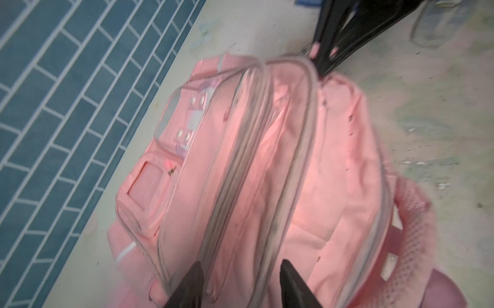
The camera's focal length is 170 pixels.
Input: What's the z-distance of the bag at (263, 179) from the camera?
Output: 6 inches
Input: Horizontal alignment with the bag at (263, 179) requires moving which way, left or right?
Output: right
